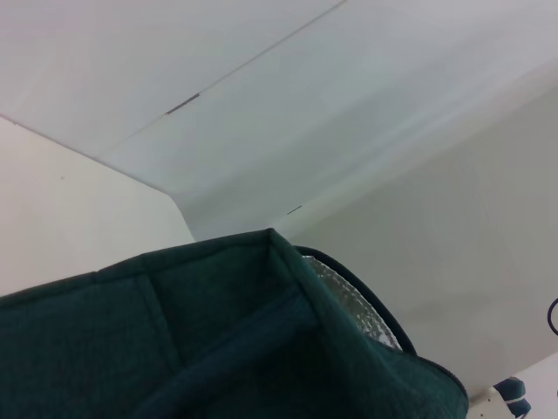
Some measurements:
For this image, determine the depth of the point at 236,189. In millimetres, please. 919 mm
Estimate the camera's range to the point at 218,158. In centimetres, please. 75.8 cm
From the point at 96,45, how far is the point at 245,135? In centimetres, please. 31.5 cm
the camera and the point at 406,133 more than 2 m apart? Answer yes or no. no
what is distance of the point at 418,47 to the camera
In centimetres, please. 73.0 cm
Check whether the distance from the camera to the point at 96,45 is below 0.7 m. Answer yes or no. yes
